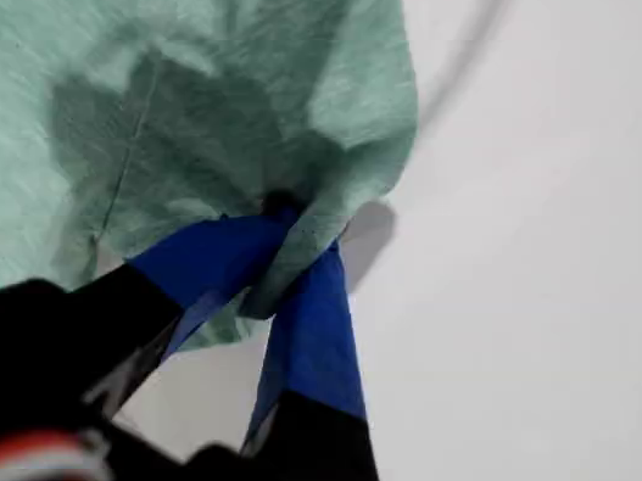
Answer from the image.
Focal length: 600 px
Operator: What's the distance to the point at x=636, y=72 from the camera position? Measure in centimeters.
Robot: 17 cm
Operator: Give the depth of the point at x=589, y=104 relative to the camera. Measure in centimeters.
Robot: 18 cm
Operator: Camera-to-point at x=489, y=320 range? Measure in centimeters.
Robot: 22 cm
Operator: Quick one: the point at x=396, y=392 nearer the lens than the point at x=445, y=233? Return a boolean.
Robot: False
